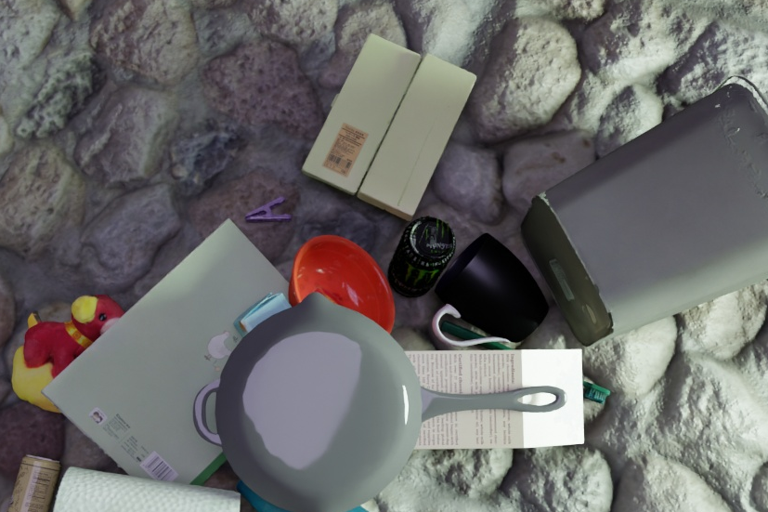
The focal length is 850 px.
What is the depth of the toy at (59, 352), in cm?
87.2
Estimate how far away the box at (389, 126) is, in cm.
93.5
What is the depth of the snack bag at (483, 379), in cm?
85.7
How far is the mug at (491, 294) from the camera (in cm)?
88.4
